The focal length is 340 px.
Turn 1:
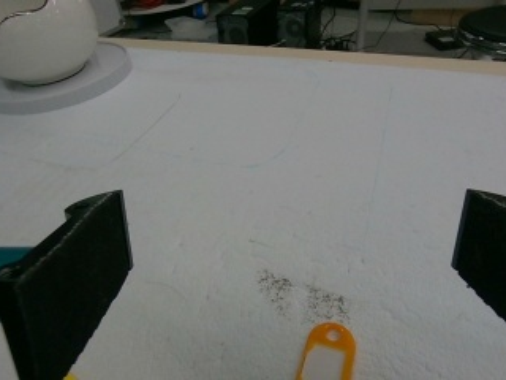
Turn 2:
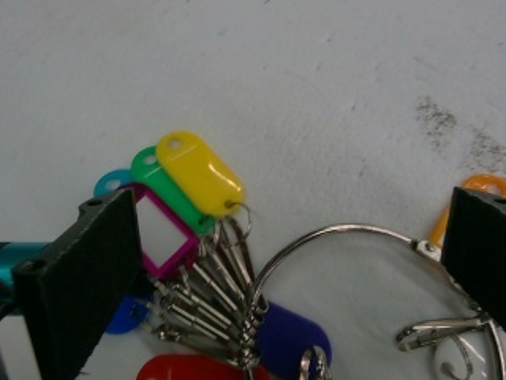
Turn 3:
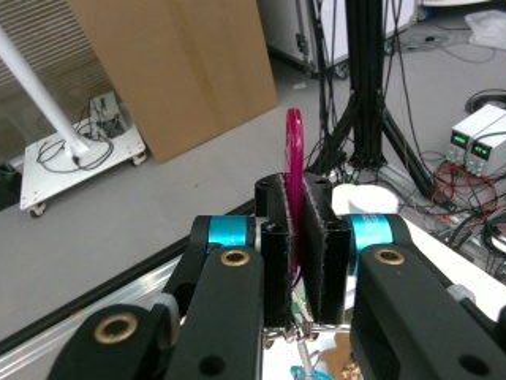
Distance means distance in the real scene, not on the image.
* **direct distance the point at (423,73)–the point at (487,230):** 106 centimetres.
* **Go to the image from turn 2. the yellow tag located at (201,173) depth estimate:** 14 centimetres.
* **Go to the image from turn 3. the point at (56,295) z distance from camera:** 132 centimetres.
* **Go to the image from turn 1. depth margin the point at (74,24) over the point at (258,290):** 16 centimetres.
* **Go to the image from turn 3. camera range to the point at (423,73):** 180 centimetres.
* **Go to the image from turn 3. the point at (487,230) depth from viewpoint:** 105 centimetres.
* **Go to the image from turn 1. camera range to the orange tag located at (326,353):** 15 centimetres.
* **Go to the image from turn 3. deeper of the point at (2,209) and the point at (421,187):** The point at (2,209).
